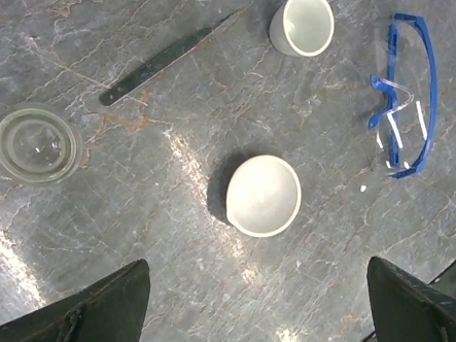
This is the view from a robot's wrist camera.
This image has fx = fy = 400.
I need to move sideways to line up with the white dome-shaped dish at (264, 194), and the move is 0.004 meters right.
The Euclidean distance from the gripper fingertips to the tiny white cup is 0.241 meters.
Along the tool axis, the thin metal spatula sits beyond the tool tip by 0.181 meters.
Projected onto the approach axis, the distance from the fingertips to the white dome-shaped dish comes to 0.139 meters.
Centering the tool tip on the thin metal spatula calls for a sideways translation of 0.079 meters left.
